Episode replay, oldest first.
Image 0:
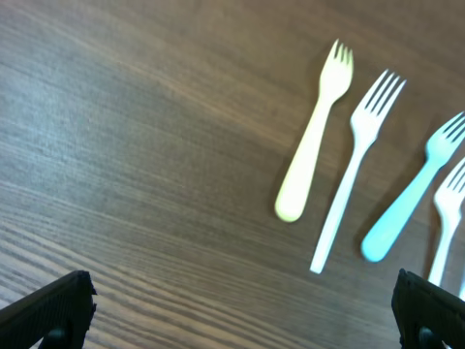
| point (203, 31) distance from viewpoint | 24.6 centimeters |
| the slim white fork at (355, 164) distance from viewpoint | 25.2 centimeters |
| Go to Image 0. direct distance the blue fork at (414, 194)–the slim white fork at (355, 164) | 5.8 centimeters |
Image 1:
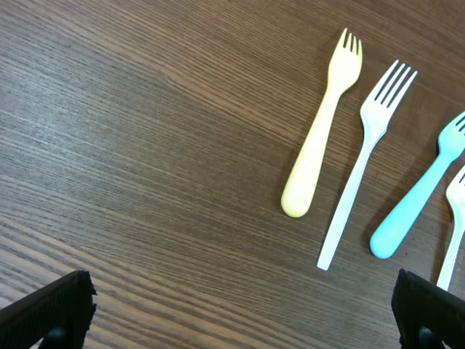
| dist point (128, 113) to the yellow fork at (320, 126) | 13.7 centimeters |
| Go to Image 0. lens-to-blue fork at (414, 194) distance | 25.5 centimeters |
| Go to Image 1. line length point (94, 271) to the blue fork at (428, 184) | 25.5 centimeters |
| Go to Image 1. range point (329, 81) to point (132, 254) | 19.1 centimeters |
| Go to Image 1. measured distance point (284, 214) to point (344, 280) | 6.7 centimeters |
